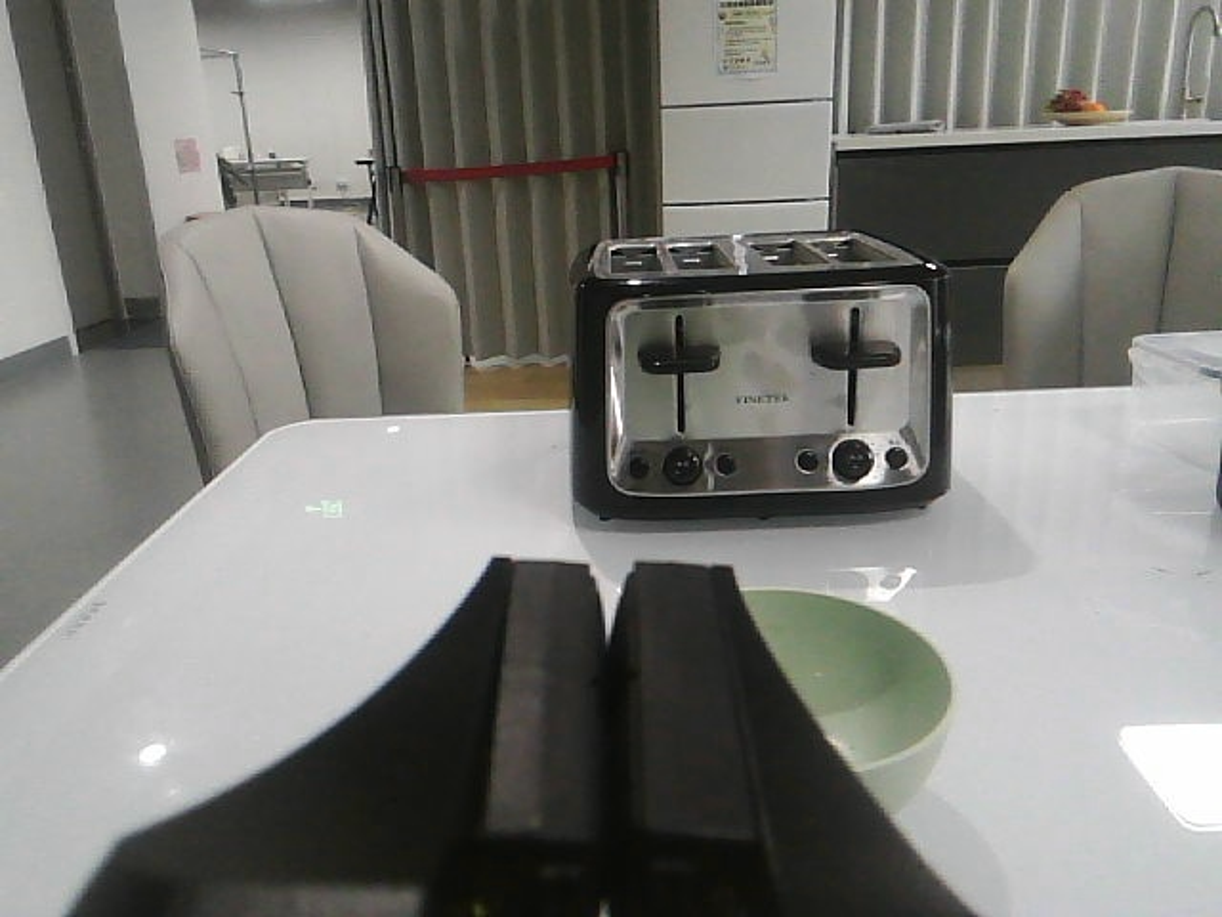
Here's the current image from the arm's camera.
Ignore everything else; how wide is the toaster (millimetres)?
249 millimetres.
